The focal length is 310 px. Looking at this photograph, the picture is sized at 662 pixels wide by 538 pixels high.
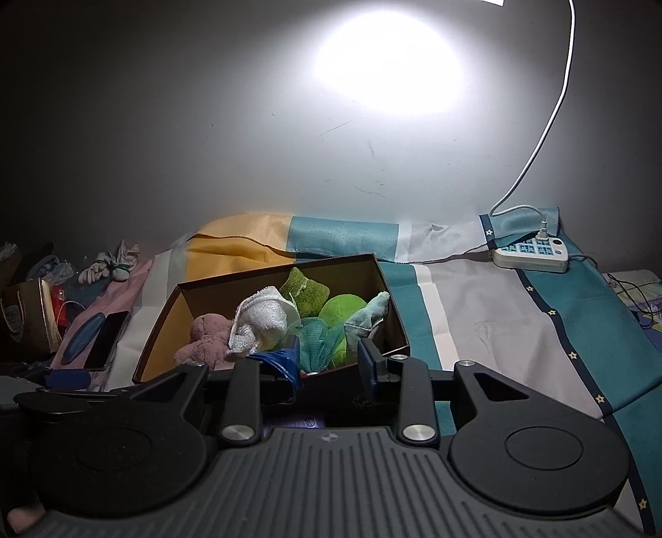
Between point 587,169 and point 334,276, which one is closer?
point 334,276

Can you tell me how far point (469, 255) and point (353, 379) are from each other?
418 mm

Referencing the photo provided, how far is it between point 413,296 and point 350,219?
24.7 cm

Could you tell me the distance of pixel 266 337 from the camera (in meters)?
0.358

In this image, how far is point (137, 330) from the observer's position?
0.478 metres

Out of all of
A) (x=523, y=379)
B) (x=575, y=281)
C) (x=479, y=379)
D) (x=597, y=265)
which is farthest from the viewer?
(x=597, y=265)

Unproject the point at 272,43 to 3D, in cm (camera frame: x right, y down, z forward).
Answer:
(-12.3, -46.1, 50.0)

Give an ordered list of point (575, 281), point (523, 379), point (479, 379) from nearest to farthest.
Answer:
point (479, 379) < point (523, 379) < point (575, 281)

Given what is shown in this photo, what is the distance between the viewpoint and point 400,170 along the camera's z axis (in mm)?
621

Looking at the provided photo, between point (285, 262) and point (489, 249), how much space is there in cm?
42.3

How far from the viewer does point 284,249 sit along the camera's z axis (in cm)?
65.8

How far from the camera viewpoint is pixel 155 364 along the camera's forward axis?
349 mm

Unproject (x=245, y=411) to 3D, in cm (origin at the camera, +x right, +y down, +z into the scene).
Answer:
(-2.0, 3.3, 6.4)

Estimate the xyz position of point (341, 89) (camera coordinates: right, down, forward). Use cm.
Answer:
(2.0, -35.9, 54.5)

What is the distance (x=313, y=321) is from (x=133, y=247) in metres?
0.684

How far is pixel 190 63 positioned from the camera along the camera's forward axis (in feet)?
1.708

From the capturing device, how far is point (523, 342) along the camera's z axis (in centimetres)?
38.6

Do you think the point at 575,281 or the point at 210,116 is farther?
the point at 210,116

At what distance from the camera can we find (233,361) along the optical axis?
342 millimetres

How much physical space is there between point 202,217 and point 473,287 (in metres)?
0.629

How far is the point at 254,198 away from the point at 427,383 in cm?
66.3

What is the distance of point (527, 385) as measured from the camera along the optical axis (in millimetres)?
326

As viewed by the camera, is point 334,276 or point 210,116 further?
point 210,116
